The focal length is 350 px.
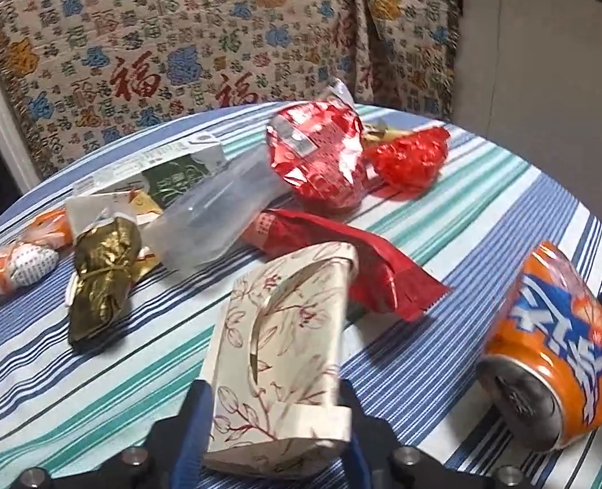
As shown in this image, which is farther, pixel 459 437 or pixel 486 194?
pixel 486 194

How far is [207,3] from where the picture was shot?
69.1 cm

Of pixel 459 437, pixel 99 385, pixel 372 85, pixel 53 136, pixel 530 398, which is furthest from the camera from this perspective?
pixel 372 85

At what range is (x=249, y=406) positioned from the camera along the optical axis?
0.348ft

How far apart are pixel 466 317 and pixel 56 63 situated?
88.4cm

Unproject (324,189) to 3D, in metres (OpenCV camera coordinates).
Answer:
(0.016, -0.036, 0.227)

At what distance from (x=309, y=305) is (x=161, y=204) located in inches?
6.74

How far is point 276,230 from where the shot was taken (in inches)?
8.17

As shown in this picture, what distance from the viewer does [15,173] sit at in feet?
2.00

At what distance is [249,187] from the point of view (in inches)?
8.47

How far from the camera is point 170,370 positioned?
6.31 inches

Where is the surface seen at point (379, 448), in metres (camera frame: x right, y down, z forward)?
(0.021, 0.051, 0.078)

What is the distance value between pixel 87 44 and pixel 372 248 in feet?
2.68

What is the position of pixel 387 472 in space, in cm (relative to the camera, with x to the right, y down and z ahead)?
(2.2, 5.3, 6.9)

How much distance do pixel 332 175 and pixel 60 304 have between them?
207 mm

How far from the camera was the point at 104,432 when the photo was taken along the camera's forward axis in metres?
0.13

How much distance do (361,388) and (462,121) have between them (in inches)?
36.74

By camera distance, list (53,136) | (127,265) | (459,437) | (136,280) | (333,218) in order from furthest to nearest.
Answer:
(53,136) > (333,218) > (136,280) > (127,265) > (459,437)

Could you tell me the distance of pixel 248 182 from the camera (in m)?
0.21

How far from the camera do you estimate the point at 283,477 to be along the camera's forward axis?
112 mm

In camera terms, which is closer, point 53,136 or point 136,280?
point 136,280

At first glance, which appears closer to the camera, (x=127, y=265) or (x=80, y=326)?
(x=80, y=326)

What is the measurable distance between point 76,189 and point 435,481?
27.4 cm
